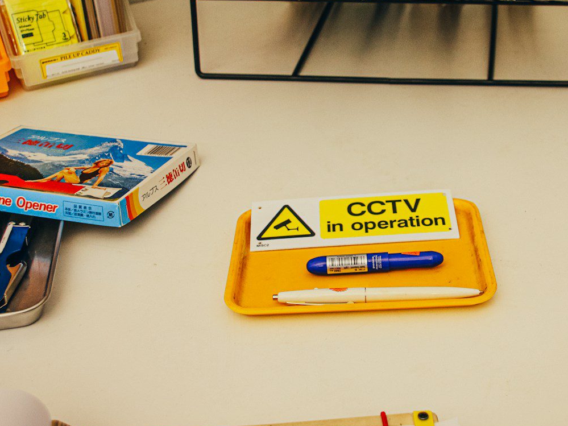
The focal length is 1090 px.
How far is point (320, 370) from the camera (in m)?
0.67
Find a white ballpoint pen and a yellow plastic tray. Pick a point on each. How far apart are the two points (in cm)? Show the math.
White ballpoint pen: at (372, 293), depth ≈ 70.1 cm
Yellow plastic tray: at (294, 274), depth ≈ 73.3 cm
Offset in the image plane ≈ 5.2 cm
Depth offset = 73.3 - 70.1 = 3.2 cm
Distance = √(offset in the image plane² + depth offset²) = √(5.2² + 3.2²) = 6.1 cm
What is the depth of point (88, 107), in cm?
95.0
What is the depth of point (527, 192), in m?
0.81
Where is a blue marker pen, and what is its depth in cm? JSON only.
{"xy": [374, 261], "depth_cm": 72.6}
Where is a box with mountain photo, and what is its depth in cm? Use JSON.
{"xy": [65, 176], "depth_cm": 79.5}
